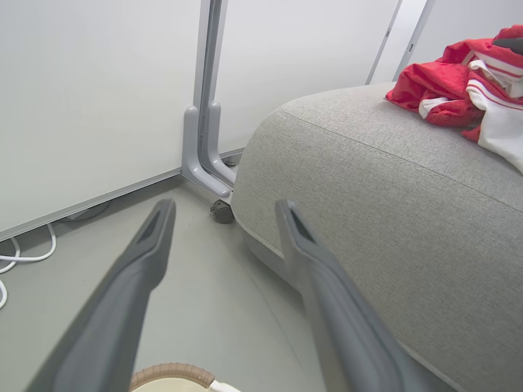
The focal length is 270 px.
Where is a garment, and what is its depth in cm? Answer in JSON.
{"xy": [487, 89], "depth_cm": 30.6}
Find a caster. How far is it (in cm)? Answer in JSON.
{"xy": [220, 210], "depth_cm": 65.9}
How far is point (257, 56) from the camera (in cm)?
71.7
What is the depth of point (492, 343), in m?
0.262
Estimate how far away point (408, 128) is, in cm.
33.9
